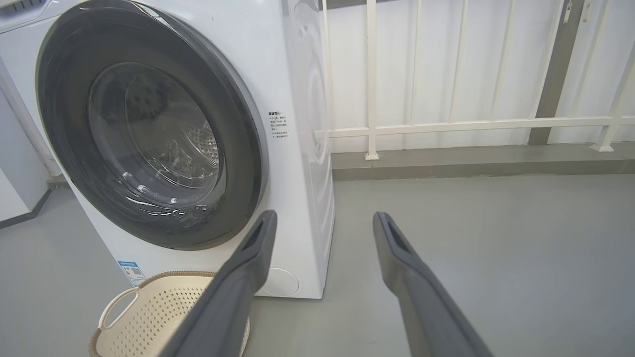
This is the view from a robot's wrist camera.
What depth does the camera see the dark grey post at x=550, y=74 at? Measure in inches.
40.7 inches
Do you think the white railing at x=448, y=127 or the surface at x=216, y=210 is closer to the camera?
the surface at x=216, y=210
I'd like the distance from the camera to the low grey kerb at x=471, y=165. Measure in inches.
45.7 inches
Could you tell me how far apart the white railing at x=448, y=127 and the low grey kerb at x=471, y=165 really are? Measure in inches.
8.5 inches
